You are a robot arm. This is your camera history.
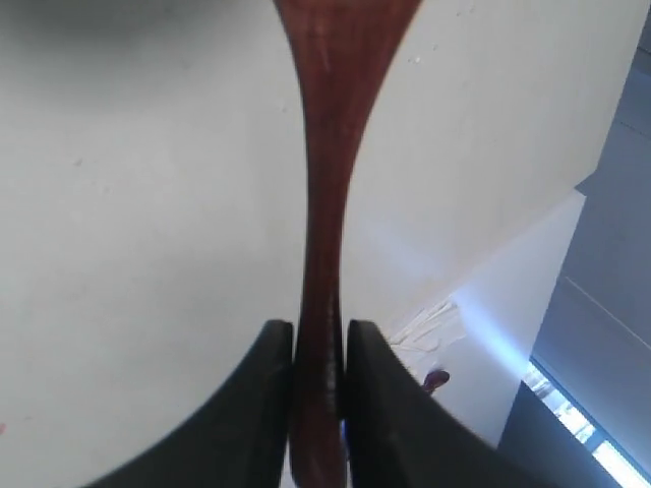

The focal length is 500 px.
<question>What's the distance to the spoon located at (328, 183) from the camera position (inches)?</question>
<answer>4</answer>
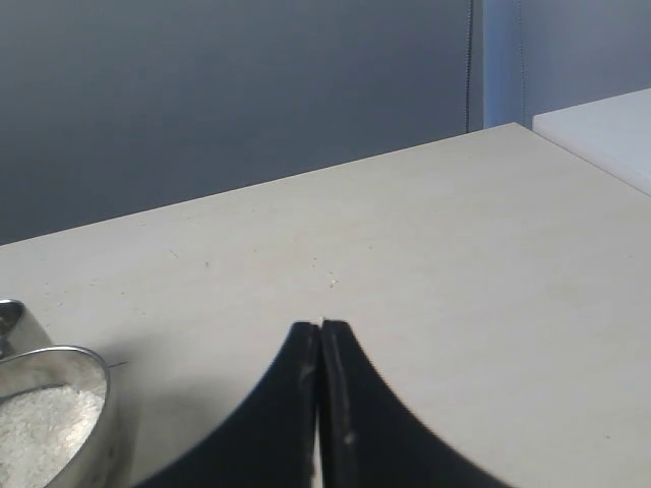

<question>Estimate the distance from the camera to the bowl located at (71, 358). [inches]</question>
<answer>14</answer>
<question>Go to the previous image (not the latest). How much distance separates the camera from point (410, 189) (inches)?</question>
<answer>16</answer>
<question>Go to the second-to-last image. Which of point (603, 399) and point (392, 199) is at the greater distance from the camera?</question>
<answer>point (603, 399)</answer>
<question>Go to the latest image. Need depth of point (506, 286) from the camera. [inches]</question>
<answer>17</answer>
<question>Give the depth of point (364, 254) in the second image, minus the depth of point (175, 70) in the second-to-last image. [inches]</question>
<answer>10</answer>
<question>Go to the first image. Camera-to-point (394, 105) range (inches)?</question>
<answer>13</answer>
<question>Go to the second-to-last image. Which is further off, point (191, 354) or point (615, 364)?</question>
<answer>point (615, 364)</answer>
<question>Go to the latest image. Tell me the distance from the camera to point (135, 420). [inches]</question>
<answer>15</answer>
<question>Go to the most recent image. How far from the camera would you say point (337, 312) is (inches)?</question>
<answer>17</answer>
